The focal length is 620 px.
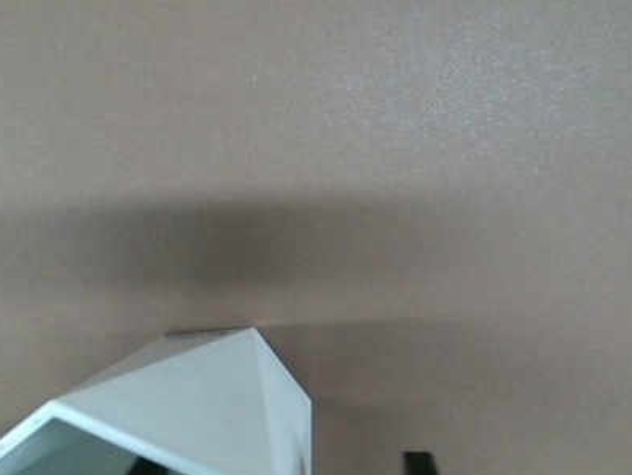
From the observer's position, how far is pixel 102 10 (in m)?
0.199

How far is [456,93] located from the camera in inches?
7.56

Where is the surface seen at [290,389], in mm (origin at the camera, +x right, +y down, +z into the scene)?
(-8, 48, 195)

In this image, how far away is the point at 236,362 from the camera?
0.180 meters

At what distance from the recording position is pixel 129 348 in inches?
8.36

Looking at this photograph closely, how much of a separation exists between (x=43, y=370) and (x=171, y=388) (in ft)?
0.302

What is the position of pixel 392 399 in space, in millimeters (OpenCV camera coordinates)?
(26, 54, 205)

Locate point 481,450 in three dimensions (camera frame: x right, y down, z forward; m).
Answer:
(0.056, 0.072, 0.205)

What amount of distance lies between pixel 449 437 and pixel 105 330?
12.3cm

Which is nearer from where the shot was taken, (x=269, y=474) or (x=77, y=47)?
(x=269, y=474)

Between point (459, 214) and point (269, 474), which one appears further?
point (459, 214)

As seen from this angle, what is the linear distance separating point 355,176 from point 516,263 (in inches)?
2.31

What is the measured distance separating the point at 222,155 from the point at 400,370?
9.2cm

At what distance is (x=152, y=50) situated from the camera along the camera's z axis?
20.0cm

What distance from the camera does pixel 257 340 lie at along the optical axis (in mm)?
202

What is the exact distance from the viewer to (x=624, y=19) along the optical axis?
185 mm

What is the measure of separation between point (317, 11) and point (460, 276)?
9.5cm

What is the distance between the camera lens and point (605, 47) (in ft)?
0.611

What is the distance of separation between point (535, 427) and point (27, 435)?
0.505ft

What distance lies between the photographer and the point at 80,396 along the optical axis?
5.11 inches
